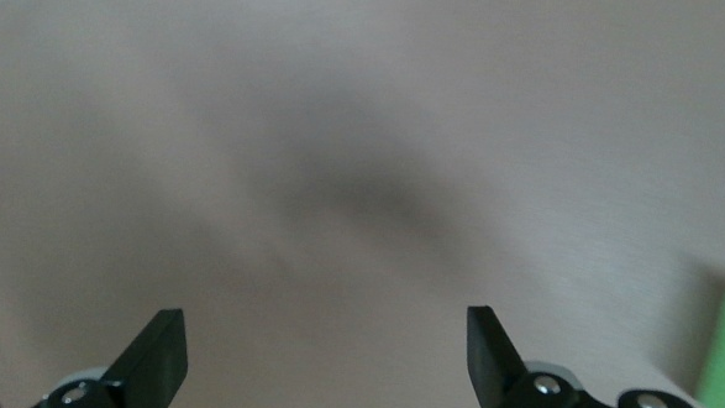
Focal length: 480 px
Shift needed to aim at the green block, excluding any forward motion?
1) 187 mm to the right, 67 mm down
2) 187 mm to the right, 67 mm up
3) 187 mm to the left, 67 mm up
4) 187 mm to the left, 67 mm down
1
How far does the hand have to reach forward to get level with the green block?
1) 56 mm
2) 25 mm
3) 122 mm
1
